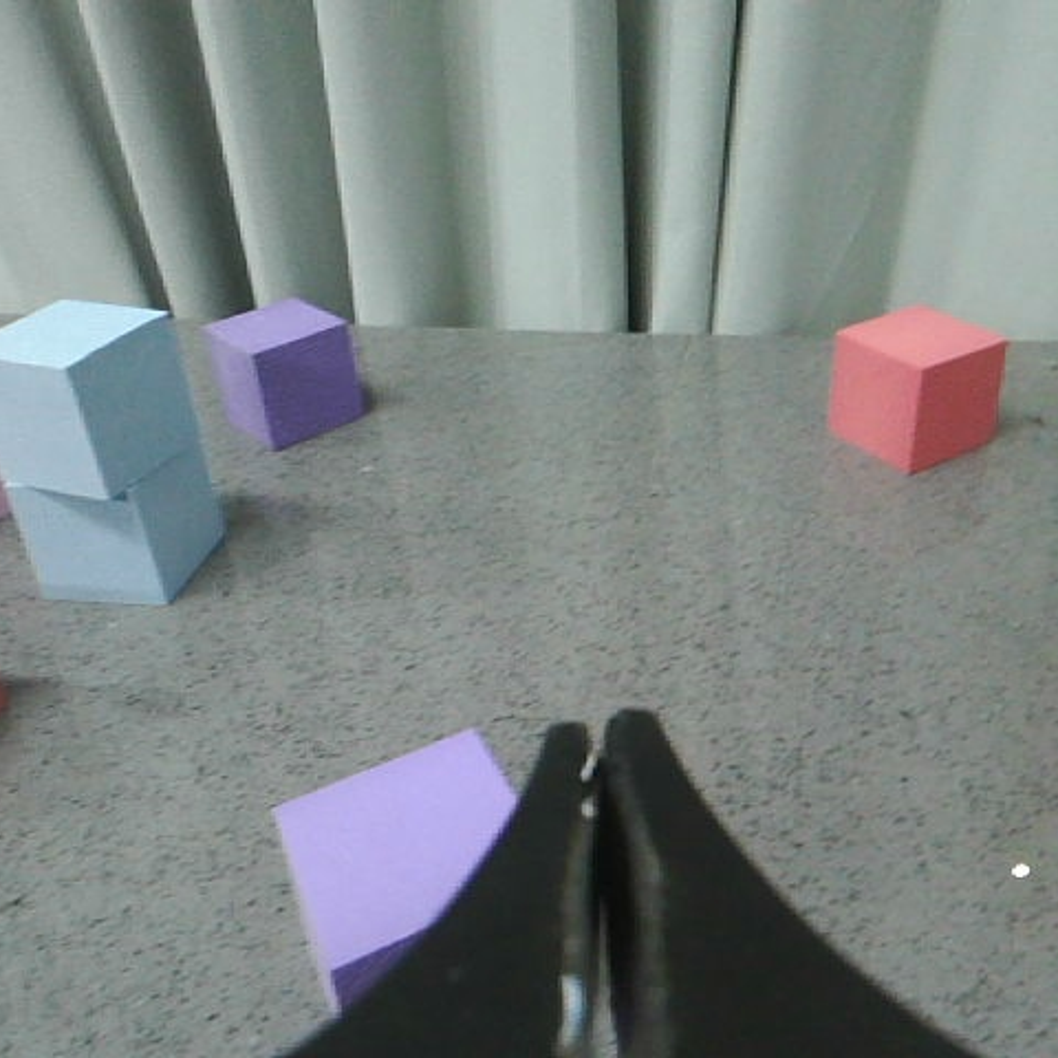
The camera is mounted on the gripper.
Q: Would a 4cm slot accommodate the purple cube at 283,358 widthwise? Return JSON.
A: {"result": false}
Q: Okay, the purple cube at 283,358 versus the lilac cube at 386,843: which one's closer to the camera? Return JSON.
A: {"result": "lilac cube"}
